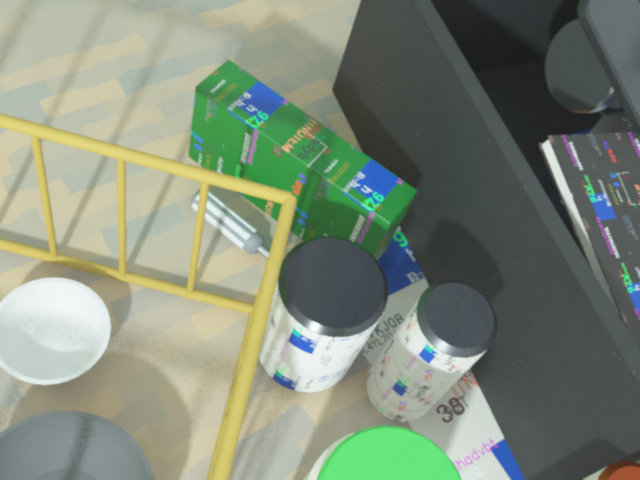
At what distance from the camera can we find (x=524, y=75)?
2.654ft

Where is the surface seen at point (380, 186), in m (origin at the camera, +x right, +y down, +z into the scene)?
(0.045, -0.039, 0.589)

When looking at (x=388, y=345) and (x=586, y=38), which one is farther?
(x=586, y=38)

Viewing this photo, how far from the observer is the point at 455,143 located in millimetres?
575

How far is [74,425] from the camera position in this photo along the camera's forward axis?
0.518 metres

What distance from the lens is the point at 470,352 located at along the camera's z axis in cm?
48.7

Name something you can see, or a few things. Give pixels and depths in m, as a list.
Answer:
- box (294, 161): 0.592 m
- bowl (52, 330): 0.574 m

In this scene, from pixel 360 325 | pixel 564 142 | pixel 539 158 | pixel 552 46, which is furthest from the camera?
pixel 539 158

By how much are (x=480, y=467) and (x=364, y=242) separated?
0.614 ft

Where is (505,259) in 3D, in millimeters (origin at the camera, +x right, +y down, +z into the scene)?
(127, 13, 550)

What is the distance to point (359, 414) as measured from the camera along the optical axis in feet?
1.947

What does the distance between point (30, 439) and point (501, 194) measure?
34.7 cm

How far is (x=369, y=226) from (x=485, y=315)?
126mm

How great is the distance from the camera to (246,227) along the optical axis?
24.96 inches

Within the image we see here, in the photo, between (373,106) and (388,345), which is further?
(373,106)

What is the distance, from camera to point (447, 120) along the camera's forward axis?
1.894 feet

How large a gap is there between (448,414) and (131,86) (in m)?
0.388

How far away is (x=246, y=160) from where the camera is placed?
0.629 metres
